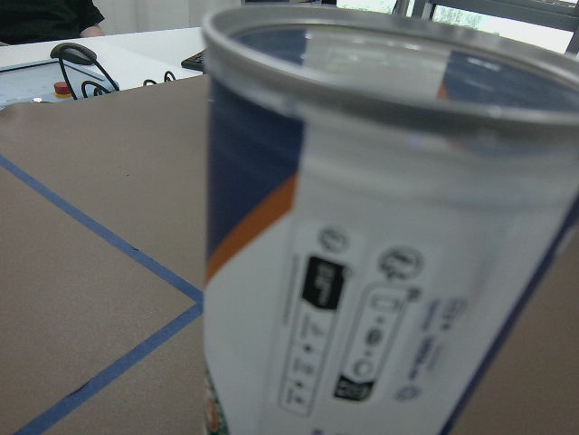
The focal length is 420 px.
**Give me the depth of pixel (180, 48). I need it in centimeters.**
about 126.6 cm

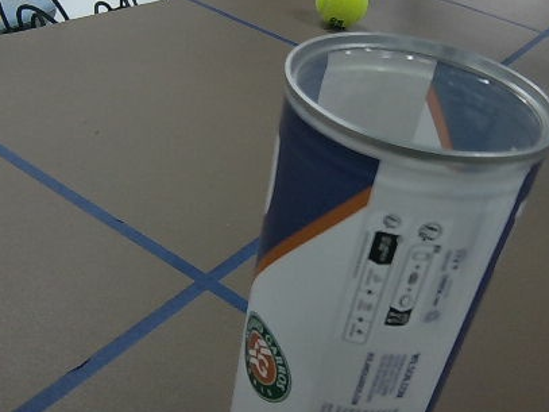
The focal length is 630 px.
**Give me the depth of pixel (540, 314). I need it in centimeters.**
about 42.4 cm

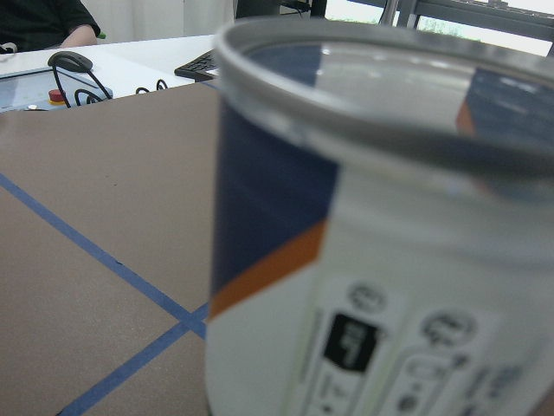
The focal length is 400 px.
**Give me the depth of pixel (385, 168). I need it in centimeters.**
about 11.1 cm

